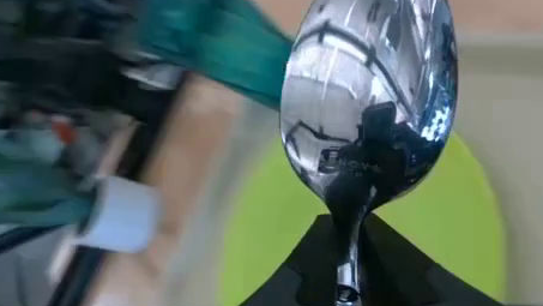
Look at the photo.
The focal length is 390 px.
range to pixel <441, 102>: 8 cm.
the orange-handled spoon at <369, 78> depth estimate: 9 cm.
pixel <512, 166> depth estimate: 22 cm.
